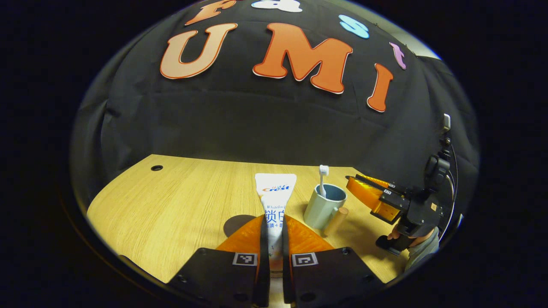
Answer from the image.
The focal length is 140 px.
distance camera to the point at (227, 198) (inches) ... 14.4
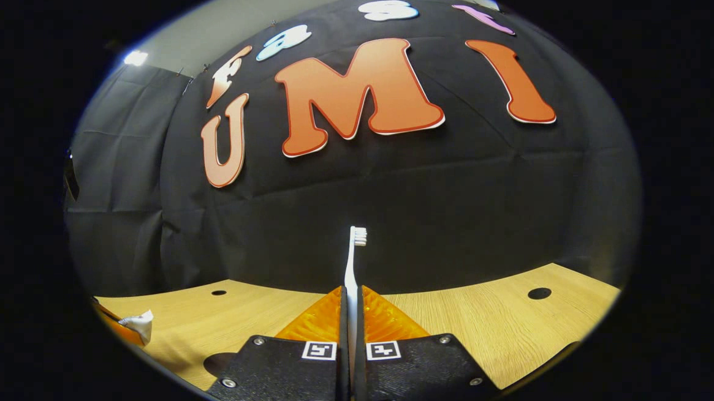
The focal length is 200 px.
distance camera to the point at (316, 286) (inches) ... 15.9
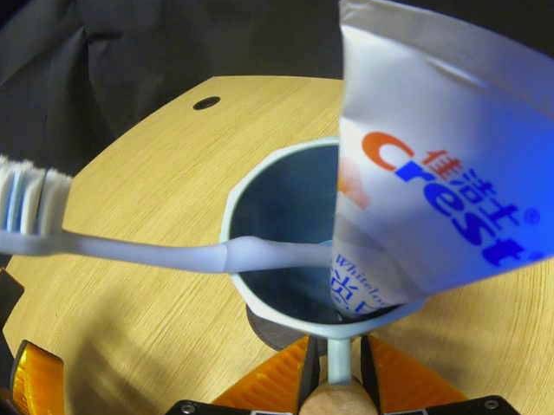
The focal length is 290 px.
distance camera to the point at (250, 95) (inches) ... 21.9
